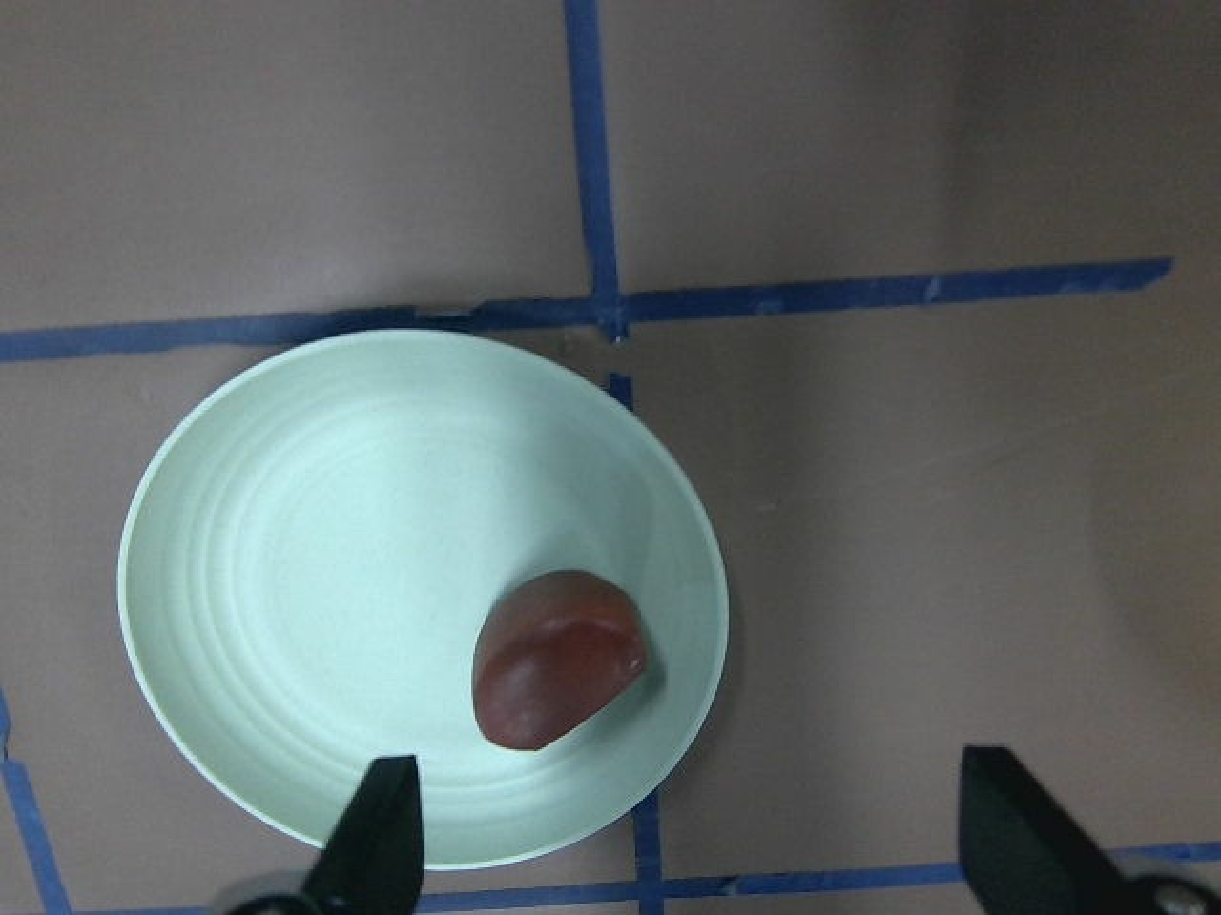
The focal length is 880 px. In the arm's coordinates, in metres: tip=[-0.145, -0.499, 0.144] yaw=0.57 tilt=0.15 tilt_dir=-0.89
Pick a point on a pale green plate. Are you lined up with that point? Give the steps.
Pale green plate: at (332, 523)
Spot straight below the gripper: (646, 517)
Error right in the image: about -0.109 m
Error up in the image: about 0.000 m
Image right, in the arm's axes = (cos(yaw), sin(yaw)) = (cos(0.57), sin(0.57)) = (0.842, 0.540)
Image up, in the arm's axes = (-sin(yaw), cos(yaw)) = (-0.540, 0.842)
Move = error right * image right + error up * image up = -0.109 * (0.842, 0.540) + 0.000 * (-0.540, 0.842) = (-0.092, -0.059) m
Target = tip + move = (-0.145, -0.499) + (-0.092, -0.059) = (-0.237, -0.558) m
Length of the move = sqrt((-0.092)^2 + (-0.059)^2) = 0.109 m
Lined up (within 0.02 m)? 0.109 >= 0.02, so no
